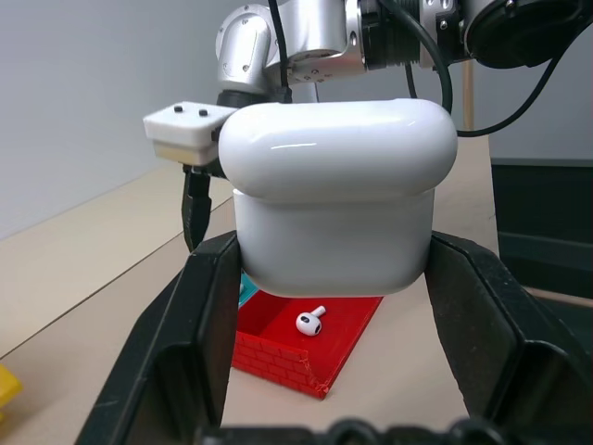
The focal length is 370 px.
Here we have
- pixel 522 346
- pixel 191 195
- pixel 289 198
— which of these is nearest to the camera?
pixel 522 346

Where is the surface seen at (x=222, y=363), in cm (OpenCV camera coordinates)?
(-1.5, 2.8, 7.4)

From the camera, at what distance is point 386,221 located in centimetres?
8.7

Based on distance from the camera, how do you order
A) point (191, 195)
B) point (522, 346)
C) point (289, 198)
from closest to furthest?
1. point (522, 346)
2. point (289, 198)
3. point (191, 195)

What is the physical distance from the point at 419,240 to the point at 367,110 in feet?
0.12

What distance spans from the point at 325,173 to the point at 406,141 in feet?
0.06

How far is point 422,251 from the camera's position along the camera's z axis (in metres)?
0.09

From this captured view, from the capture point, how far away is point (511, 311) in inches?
2.41

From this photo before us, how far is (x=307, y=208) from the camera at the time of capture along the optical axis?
8.6 centimetres

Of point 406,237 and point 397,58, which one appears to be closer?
point 406,237

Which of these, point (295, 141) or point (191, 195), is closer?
point (295, 141)

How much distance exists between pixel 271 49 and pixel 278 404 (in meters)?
0.24

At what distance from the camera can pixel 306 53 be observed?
0.871ft

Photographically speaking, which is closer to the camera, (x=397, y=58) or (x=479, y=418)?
(x=479, y=418)

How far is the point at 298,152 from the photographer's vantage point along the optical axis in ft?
0.24

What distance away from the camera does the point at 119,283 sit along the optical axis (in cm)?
38.7

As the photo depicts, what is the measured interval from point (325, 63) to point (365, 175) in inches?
9.02

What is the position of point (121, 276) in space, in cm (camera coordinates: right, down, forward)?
(-19.2, 5.8, 40.2)

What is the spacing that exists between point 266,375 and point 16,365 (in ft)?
0.71

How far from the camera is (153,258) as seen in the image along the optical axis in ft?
1.41

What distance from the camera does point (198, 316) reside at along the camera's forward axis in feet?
0.21

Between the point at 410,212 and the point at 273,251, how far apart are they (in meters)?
0.03

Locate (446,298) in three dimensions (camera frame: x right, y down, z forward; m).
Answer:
(0.035, 0.017, 0.085)
